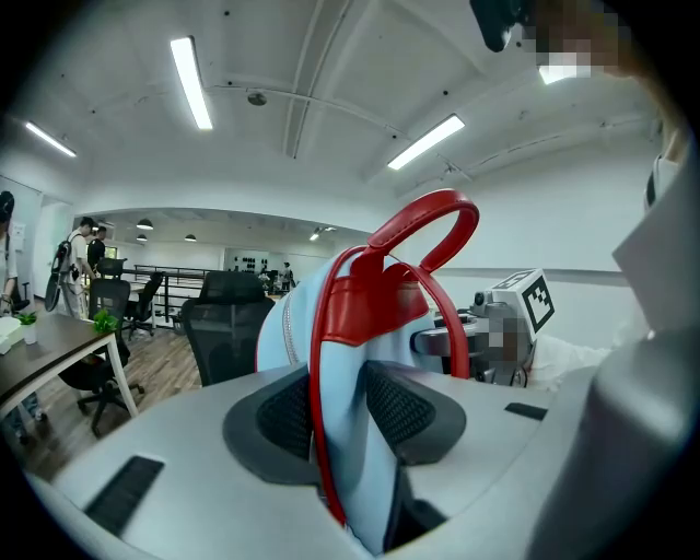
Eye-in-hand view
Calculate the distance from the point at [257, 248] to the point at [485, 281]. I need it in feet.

22.2

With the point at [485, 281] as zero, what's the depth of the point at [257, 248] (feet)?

11.3

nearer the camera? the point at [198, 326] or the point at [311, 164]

point at [198, 326]

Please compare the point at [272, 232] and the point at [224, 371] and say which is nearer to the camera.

point at [224, 371]

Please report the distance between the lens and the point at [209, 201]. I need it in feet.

7.1

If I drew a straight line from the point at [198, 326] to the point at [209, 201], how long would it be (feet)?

9.0

